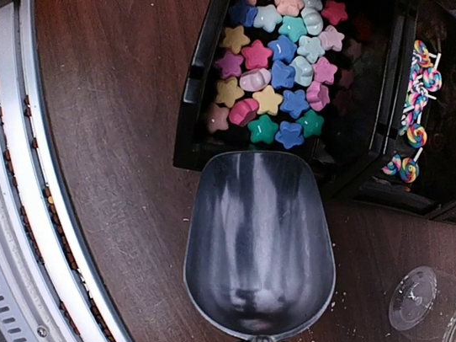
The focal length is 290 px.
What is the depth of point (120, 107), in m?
0.195
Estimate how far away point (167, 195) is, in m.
0.212
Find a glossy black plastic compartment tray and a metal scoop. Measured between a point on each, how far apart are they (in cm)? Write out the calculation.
Glossy black plastic compartment tray: at (453, 168), depth ≈ 21.7 cm
Metal scoop: at (259, 267), depth ≈ 11.4 cm
Gap across the image ≈ 18.7 cm
Depth gap = 21.7 − 11.4 = 10.3 cm
Distance = √(gap across the image² + depth gap²) = √(18.7² + 10.3²) = 21.3 cm
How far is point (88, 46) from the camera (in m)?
0.181
